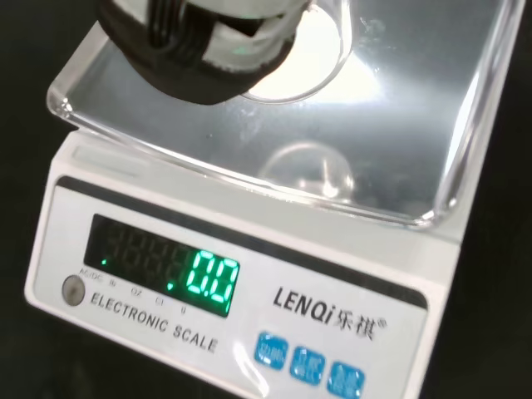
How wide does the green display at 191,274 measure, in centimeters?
2.4
